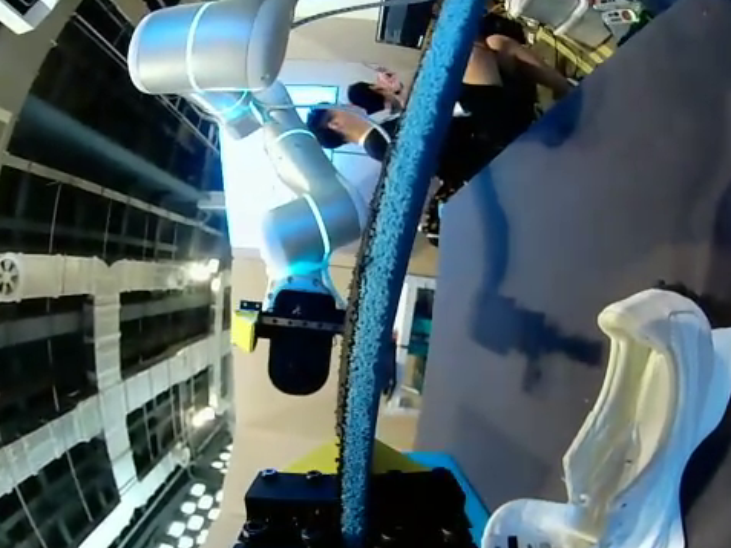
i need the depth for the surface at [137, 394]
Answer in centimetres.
Relative to the camera, the surface at [137, 394] sits at a depth of 462.4 centimetres.
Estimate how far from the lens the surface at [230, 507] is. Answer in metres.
The surface at [230, 507] has a depth from the camera of 1.842 metres.
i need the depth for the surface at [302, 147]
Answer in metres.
The range from the camera to the surface at [302, 147] is 0.531 metres.
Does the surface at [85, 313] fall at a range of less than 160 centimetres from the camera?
nope
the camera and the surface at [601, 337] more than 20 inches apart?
nope
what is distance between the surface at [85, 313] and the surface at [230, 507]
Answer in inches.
A string stretched from the surface at [85, 313] to the surface at [230, 507] would measure 158.0 inches.
